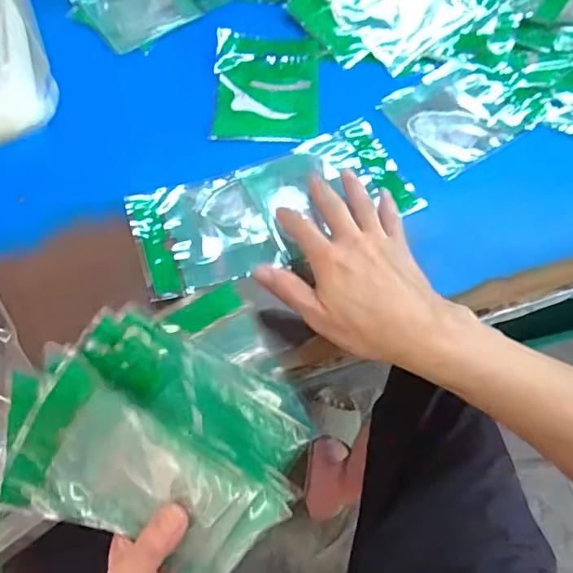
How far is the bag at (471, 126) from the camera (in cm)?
51.7
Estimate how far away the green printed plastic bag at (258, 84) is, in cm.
52.8
